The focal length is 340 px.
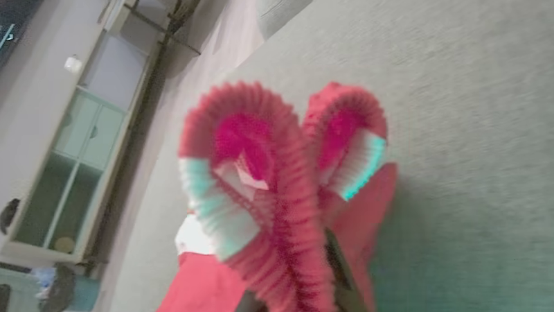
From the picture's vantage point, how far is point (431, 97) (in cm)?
18.0

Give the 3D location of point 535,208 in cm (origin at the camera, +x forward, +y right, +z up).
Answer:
(12.0, 9.8, -1.9)

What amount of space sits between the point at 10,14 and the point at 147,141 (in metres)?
1.170

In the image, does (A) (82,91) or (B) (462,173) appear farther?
(A) (82,91)

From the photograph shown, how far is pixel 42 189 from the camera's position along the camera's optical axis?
1945 mm

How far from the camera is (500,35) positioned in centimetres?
16.4

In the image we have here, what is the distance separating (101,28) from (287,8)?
7.609ft

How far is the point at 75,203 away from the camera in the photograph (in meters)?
2.027

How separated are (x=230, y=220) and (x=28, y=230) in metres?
2.249

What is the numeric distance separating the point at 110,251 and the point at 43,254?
33.2 centimetres

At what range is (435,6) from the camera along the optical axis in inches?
8.28

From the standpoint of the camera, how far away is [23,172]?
2.193m

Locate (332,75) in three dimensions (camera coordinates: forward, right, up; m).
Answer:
(0.265, 0.041, 0.059)

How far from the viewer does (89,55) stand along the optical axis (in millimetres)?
2347

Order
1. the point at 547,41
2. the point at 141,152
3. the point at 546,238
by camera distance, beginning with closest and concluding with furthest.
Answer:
the point at 546,238
the point at 547,41
the point at 141,152

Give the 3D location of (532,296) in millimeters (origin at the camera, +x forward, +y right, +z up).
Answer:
(109, 92, -49)

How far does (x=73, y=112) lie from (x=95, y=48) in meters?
0.493

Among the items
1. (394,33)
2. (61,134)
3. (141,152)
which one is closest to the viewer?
(394,33)

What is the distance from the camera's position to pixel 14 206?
194.6 cm

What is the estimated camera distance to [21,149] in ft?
7.306

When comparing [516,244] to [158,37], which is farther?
[158,37]

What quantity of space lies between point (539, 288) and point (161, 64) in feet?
10.364

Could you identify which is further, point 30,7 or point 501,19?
point 30,7
